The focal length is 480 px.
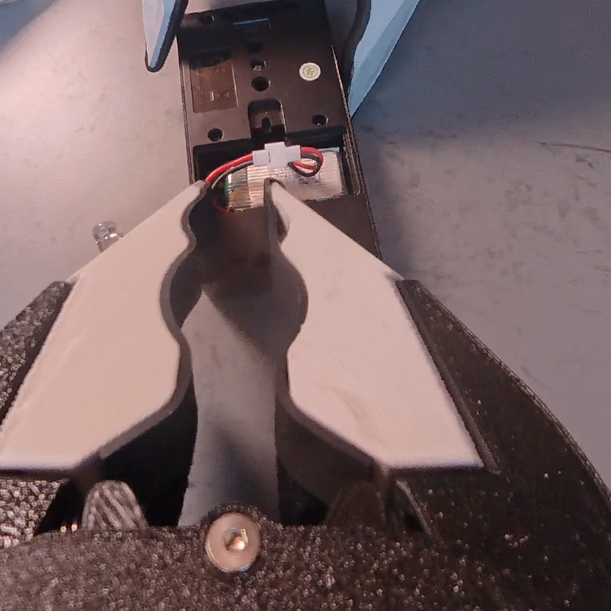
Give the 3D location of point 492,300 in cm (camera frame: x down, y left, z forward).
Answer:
(-0.4, -6.2, 17.2)

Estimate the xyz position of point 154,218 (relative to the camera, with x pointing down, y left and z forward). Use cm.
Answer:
(-2.2, 3.7, 11.1)

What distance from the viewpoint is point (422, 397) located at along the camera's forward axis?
0.079 m

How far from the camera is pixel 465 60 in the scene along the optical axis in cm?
19.0

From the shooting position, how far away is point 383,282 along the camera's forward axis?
100 mm

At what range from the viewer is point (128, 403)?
71 mm

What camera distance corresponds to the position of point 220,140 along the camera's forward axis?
0.151 metres

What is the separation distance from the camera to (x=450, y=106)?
7.31 inches

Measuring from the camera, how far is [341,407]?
0.248 feet

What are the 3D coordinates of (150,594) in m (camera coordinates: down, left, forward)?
(0.028, 0.016, 0.051)

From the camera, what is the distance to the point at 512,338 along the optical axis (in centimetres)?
17.0

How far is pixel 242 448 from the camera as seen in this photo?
0.518 ft
